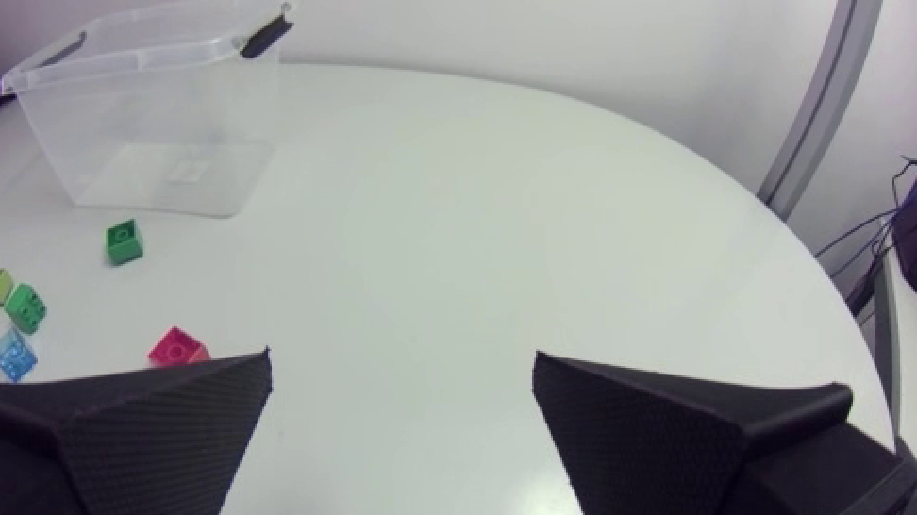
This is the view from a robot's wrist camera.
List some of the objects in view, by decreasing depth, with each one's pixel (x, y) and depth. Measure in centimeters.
- green toy block: [123, 240]; 32.8 cm
- red toy block: [176, 348]; 26.1 cm

